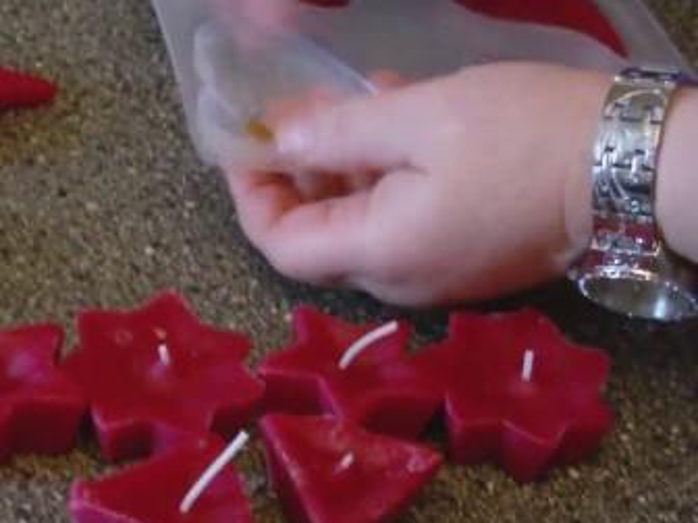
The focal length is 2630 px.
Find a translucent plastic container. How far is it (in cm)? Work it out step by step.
Location: (370, 21)
Opposite edges: (163, 30), (645, 9)
Size in the image = sqrt((645 - 163)^2 + (30 - 9)^2) = 482 px
Physical size: about 13.4 cm
Distance from the camera = focal length * physical size / size in the image = 2630 * 13.4 / 482 = 73.1 cm
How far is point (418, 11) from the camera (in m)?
0.738
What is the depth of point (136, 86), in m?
0.732
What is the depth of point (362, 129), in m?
0.664
